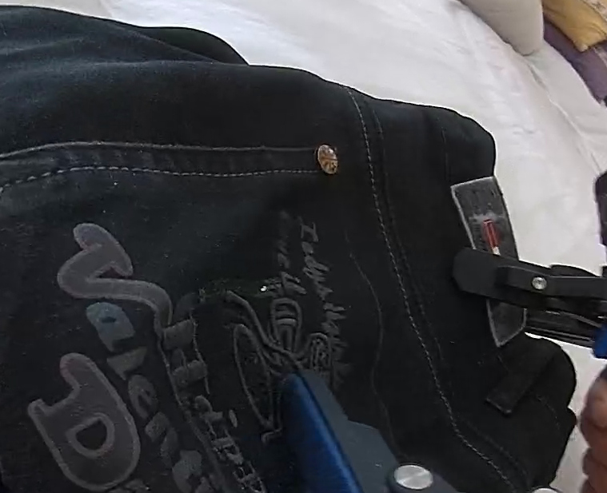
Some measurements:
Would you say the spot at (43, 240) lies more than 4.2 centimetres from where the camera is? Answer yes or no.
yes

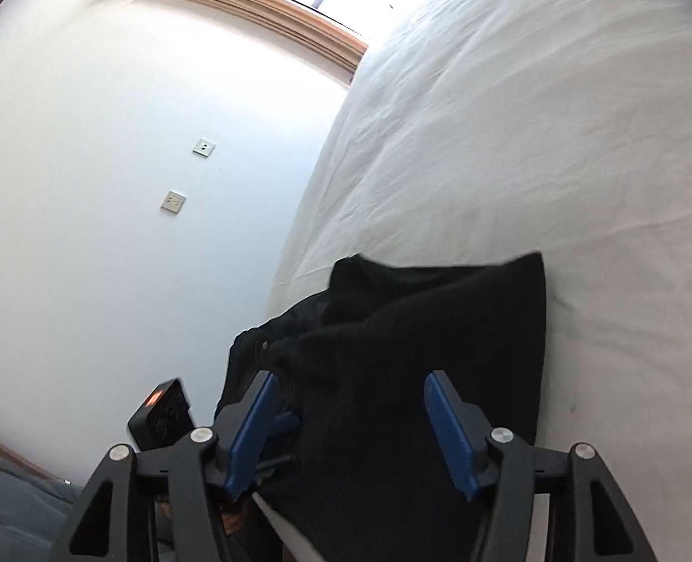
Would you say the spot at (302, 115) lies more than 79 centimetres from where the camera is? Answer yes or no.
yes

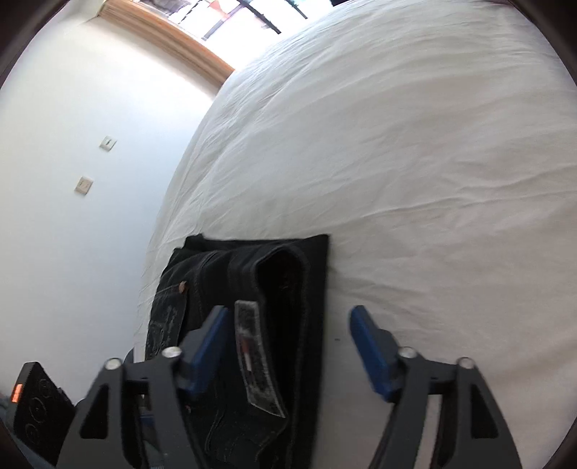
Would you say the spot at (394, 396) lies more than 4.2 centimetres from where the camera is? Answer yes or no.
yes

